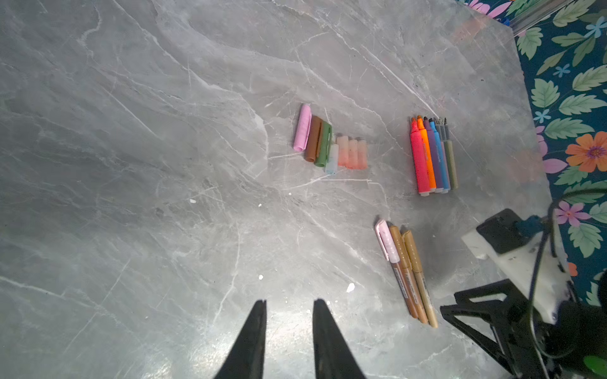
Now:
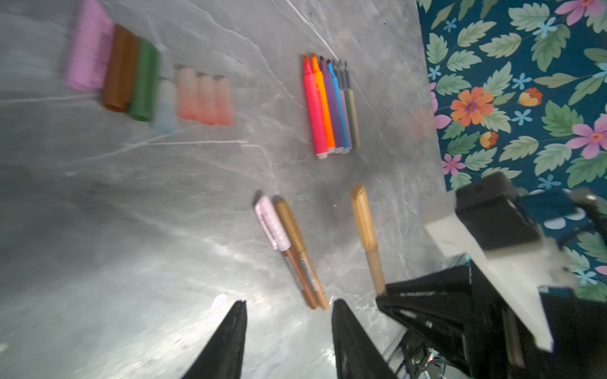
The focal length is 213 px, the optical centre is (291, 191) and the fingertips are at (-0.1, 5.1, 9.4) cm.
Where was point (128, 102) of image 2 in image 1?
[317, 156]
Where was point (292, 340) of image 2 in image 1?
[397, 338]
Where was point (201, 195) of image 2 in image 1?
[344, 213]
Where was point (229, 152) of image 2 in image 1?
[360, 187]
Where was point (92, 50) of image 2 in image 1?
[305, 130]
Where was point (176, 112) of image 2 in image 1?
[337, 161]
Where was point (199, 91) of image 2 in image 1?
[349, 149]
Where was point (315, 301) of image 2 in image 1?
[415, 312]
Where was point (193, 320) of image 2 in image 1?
[336, 294]
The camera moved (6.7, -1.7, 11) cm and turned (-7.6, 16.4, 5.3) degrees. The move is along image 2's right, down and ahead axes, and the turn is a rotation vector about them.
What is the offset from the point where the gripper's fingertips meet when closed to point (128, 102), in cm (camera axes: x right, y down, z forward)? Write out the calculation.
Same point in image 1: (317, 156)
Lens distortion: small
Without the rotation = (317, 156) rotated by (7.6, -16.4, -5.3) degrees = (251, 126)
Shift in x = 251 - 128 = 123 px
Pixels from centre = 251 - 291 = -40 px
Depth = (focal length * move right - pixels from centre * move ahead) / shift = (213 * 6.7 - (-40) * 11) / 123 = (1427.1 - (-440)) / 123 = 1867.1 / 123 = 15.2 cm
Right of the camera: about -11.7 cm
Down from the camera: about -6.0 cm
Offset = (right, down, depth) - fingertips = (-11.7, -6.0, 15.2) - (-0.1, 5.1, 9.4) = (-11.6, -11.1, 5.8) cm
Would the fingertips close on that exact spot? no
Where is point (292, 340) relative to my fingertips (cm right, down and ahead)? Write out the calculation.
Same point in image 1: (397, 338)
Lens distortion: small
Without the rotation = (397, 338) rotated by (7.6, -16.4, -5.3) degrees = (334, 282)
Shift in y = 282 - 340 = -58 px
Pixels from centre = 282 - 191 = 91 px
Depth = (focal length * move down - pixels from centre * move ahead) / shift = (213 * (-1.7) - 91 * 11) / (-58) = (-362.1 - 1001) / (-58) = -1363.1 / (-58) = 23.5 cm
Right of the camera: about 0.1 cm
Down from the camera: about 15.5 cm
Offset = (right, down, depth) - fingertips = (0.1, 15.5, 23.5) - (-0.1, 5.1, 9.4) = (0.2, 10.4, 14.1) cm
Would the fingertips close on that exact spot? no
